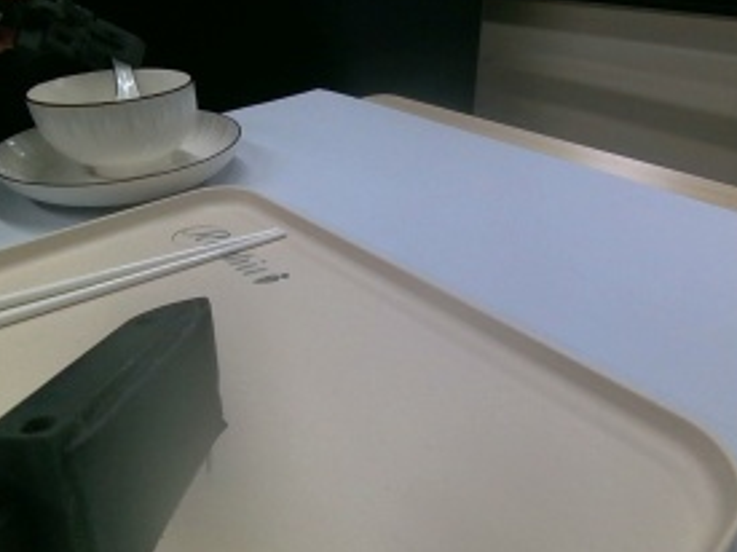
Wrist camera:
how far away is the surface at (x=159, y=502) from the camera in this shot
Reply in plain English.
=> The distance from the camera to the surface at (x=159, y=502) is 7 cm.
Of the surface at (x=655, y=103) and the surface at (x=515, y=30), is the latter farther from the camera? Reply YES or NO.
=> YES
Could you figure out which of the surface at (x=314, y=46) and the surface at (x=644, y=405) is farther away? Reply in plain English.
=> For the surface at (x=314, y=46) versus the surface at (x=644, y=405), the deeper object is the surface at (x=314, y=46).
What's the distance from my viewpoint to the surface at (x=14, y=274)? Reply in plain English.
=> The camera sees the surface at (x=14, y=274) at a depth of 36 cm.
